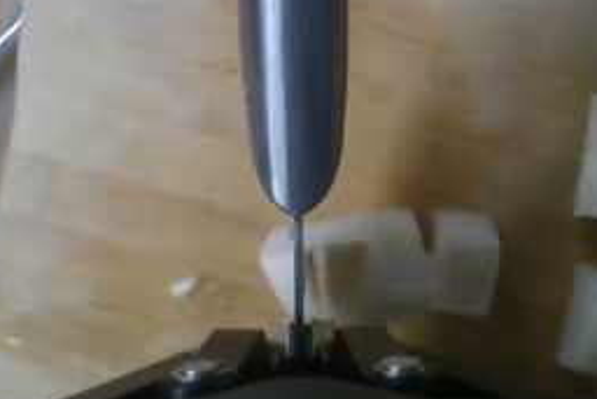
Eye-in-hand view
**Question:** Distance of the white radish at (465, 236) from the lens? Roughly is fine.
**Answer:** Depth: 29 cm.

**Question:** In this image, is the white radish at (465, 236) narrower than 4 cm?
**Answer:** yes

